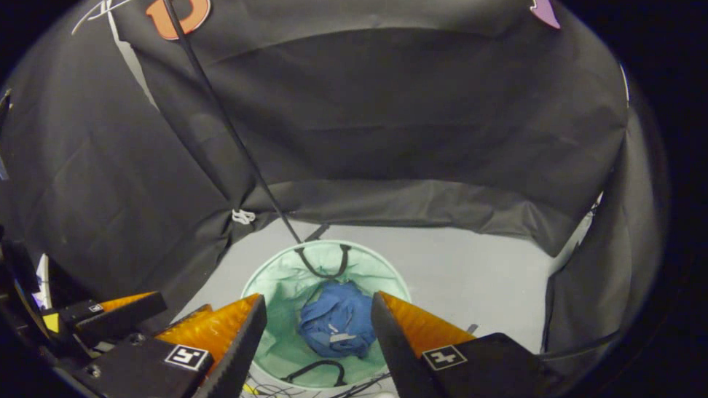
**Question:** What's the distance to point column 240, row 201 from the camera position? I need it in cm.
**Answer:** 98.7 cm

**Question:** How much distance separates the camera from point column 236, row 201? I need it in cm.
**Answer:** 97.9 cm

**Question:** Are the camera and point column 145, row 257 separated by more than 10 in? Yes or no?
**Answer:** yes

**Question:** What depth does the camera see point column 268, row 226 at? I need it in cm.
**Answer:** 111.8 cm

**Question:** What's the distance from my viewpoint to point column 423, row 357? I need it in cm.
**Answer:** 7.0 cm

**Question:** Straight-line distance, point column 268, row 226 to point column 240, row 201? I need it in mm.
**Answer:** 218 mm

